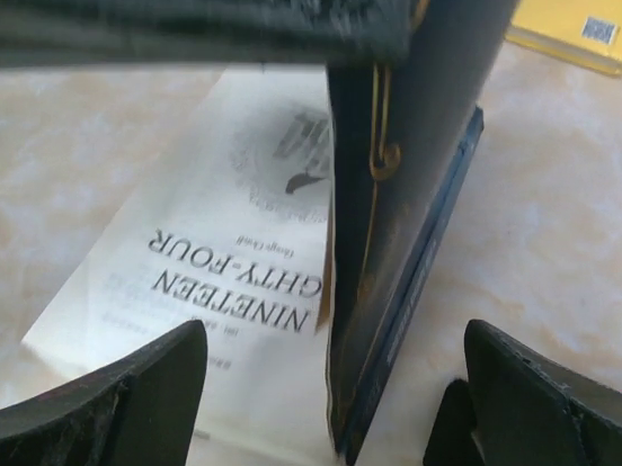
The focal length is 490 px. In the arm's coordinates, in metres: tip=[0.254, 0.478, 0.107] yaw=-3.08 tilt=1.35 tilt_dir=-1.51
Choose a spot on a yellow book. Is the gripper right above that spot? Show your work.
Yellow book: pixel (581, 27)
Going straight down, the gripper lands at: (336, 333)
Gap right in the image ≈ 0.153 m
Gap up in the image ≈ 0.227 m
Image right, in the arm's axes = (cos(yaw), sin(yaw)) = (cos(-3.08), sin(-3.08)) = (-0.998, -0.062)
Image up, in the arm's axes = (-sin(yaw), cos(yaw)) = (0.062, -0.998)
Move = gap right × image right + gap up × image up = 0.153 × (-0.998, -0.062) + 0.227 × (0.062, -0.998) = (-0.139, -0.236) m
Goal = tip + move = (0.254, 0.478) + (-0.139, -0.236) = (0.115, 0.242) m
Distance to move = √((-0.139)² + (-0.236)²) = 0.274 m
Lined up (within 0.02 m)? 0.274 ≥ 0.02, so no
